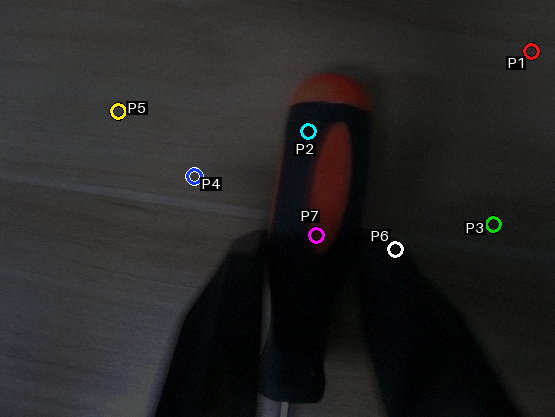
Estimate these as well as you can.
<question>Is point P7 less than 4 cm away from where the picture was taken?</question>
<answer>no</answer>
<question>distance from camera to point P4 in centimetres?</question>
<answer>around 11.7 cm</answer>
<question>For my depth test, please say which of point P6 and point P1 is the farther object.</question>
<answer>point P1</answer>
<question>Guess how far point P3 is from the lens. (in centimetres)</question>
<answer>around 10.4 cm</answer>
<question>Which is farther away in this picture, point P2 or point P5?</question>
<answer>point P5</answer>
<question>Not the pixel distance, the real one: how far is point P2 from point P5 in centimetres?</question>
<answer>around 7.3 cm</answer>
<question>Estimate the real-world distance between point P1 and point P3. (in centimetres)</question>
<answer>around 5.7 cm</answer>
